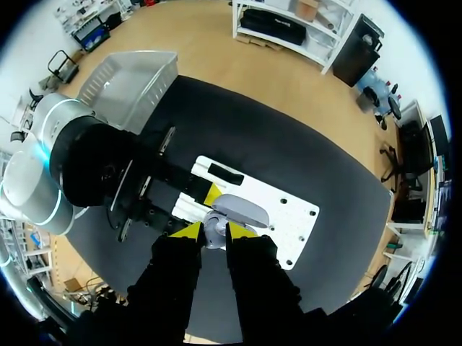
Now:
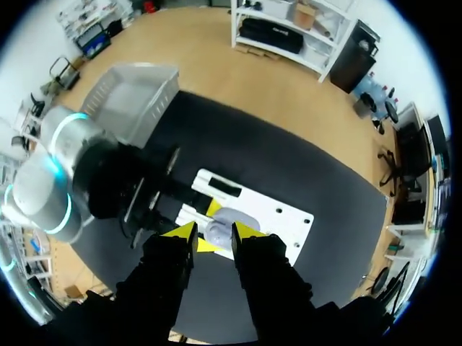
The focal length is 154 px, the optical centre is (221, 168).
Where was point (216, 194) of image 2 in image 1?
[215, 182]
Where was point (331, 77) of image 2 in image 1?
[334, 70]
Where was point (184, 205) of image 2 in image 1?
[181, 194]
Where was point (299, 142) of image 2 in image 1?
[304, 129]
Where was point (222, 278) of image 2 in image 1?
[222, 273]
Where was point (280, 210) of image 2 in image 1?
[285, 201]
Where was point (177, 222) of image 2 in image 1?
[174, 213]
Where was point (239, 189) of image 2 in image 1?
[241, 177]
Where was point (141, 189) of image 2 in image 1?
[129, 172]
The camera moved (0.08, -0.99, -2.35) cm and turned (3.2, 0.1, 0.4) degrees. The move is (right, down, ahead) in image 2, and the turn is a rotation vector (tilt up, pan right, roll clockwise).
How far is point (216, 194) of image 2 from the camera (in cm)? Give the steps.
Match in image 1: (215, 182)
Lens distortion: small
Without the rotation = (215, 182) rotated by (-3.2, -0.1, -0.4) degrees = (215, 191)
Parallax in y = 191 - 194 = -3 px, too small to triangulate
Estimated depth: about 32.8 cm
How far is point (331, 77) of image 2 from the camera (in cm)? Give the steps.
Match in image 1: (334, 70)
Lens distortion: too large to triangulate
Estimated depth: about 128.1 cm
